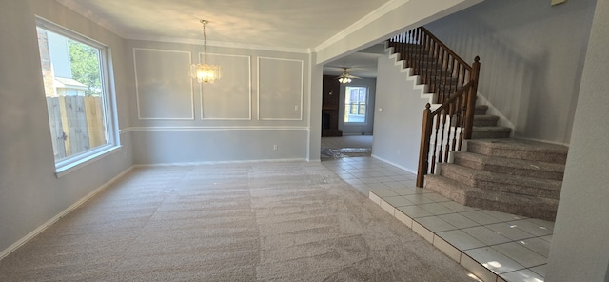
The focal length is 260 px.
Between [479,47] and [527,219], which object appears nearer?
[527,219]

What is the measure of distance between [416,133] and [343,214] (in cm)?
267

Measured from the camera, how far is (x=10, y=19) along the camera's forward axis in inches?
87.1

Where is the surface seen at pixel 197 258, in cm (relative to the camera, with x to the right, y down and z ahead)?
(-89, 97, 212)

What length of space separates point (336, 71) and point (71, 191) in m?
8.18

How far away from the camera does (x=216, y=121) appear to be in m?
5.27

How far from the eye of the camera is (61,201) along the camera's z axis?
9.34ft

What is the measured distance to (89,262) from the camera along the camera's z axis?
2049 millimetres

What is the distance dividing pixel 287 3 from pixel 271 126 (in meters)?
2.99

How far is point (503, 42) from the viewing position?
430 centimetres

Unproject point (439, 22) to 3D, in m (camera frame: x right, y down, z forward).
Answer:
(2.99, -2.63, 5.70)

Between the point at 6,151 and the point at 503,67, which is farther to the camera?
the point at 503,67

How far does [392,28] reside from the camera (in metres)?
2.83

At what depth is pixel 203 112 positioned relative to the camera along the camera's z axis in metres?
5.15

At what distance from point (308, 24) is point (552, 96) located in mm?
3656

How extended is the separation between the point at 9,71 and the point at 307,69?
4.38 m

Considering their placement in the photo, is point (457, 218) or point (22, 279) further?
point (457, 218)

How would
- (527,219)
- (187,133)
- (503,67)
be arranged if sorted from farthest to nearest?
(187,133)
(503,67)
(527,219)

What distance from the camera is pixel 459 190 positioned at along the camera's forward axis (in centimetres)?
309

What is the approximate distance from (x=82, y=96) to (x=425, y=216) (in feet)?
15.3

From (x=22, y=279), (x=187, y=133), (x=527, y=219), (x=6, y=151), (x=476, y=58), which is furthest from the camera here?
(x=187, y=133)

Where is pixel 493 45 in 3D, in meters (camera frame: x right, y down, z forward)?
(3.29, -1.66, 4.46)

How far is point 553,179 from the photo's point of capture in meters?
2.95
